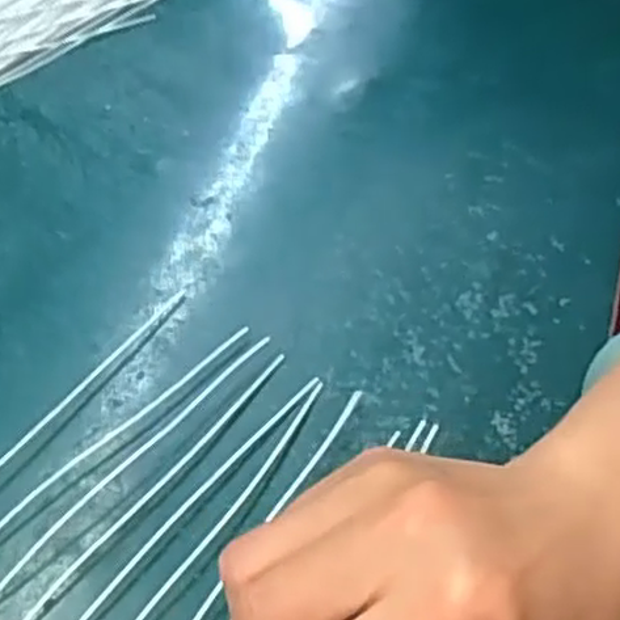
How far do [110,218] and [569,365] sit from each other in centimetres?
19.0

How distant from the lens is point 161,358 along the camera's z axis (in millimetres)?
335

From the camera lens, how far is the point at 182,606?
0.926 feet

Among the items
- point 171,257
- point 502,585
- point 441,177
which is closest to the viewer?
point 502,585

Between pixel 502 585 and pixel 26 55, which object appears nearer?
pixel 502 585

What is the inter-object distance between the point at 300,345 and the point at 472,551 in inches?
5.52

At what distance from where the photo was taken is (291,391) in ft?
1.10

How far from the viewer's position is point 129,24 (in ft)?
1.47

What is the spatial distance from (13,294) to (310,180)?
5.29 inches

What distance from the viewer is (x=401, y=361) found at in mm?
348

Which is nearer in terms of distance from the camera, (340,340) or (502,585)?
(502,585)

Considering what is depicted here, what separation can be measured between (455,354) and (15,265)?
176 millimetres

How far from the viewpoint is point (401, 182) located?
0.40m

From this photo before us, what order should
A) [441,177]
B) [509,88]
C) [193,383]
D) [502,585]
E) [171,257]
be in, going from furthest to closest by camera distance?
[509,88] → [441,177] → [171,257] → [193,383] → [502,585]

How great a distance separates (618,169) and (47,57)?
0.26 m

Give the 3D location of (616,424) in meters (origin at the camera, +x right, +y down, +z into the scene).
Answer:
(0.092, 0.035, 0.288)

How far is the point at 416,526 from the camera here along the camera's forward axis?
224 mm

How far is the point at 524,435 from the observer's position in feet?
1.10

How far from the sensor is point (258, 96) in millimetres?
420

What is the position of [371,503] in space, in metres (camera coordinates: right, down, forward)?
(0.016, 0.051, 0.237)

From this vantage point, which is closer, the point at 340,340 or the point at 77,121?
the point at 340,340

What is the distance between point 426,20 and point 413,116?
6.6 cm

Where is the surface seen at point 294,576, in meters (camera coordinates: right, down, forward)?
(-0.004, 0.069, 0.231)
